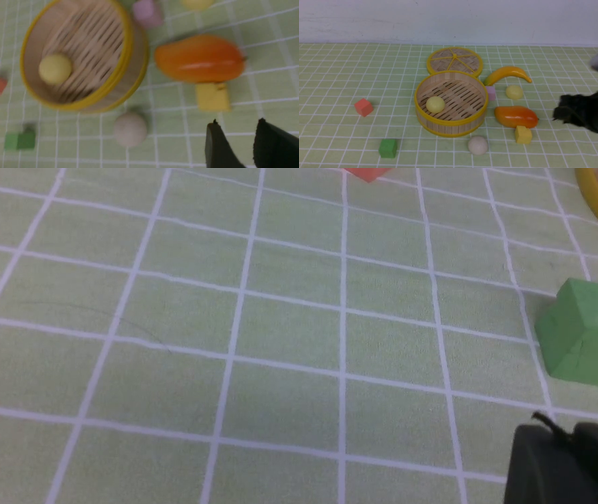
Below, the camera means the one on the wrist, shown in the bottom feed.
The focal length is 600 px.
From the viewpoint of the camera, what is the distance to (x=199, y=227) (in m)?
0.30

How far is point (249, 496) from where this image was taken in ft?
0.70

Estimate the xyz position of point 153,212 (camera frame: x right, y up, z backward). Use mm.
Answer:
(-71, 61, -300)

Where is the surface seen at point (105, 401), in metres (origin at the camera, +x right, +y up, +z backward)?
(-0.071, -0.024, -0.228)

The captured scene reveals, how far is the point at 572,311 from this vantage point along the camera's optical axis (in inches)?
10.64

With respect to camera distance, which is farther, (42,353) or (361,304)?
(361,304)

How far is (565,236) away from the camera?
0.36 meters

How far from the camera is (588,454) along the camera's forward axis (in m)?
0.10

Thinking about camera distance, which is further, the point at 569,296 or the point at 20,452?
the point at 569,296

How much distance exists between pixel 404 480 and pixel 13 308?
16.8 cm

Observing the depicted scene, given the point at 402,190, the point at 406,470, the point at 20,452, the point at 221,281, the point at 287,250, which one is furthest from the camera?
the point at 402,190

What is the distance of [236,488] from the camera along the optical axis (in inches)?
8.48

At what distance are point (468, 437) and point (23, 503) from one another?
16.6cm

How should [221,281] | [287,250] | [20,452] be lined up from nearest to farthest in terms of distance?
[20,452] < [221,281] < [287,250]

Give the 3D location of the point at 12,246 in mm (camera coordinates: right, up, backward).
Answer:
(-123, 39, -267)

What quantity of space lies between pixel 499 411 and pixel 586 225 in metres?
0.18

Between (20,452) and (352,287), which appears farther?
(352,287)

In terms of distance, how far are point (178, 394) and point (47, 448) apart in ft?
0.16

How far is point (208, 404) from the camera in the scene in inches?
9.26

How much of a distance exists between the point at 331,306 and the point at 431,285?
5.9 centimetres

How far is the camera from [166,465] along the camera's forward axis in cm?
21.6

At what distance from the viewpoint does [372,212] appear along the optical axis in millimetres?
337
